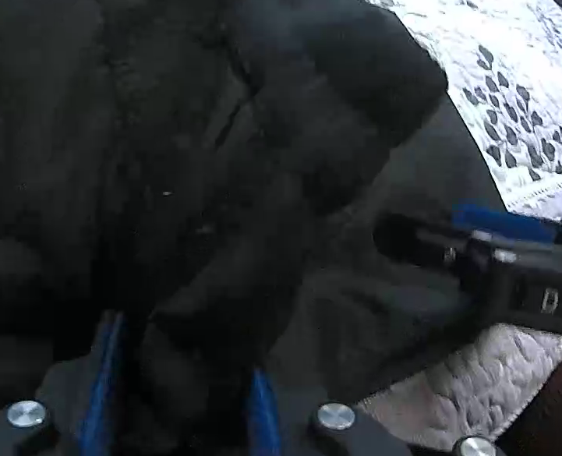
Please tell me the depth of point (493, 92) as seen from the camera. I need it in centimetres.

That's 43.5 cm.

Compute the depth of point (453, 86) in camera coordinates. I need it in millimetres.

That's 400 mm.

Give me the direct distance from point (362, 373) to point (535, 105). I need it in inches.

About 16.2 in, straight-line.

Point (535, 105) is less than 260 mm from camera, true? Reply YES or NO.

NO

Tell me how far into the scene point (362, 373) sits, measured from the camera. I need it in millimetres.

Point (362, 373) sits about 208 mm away.

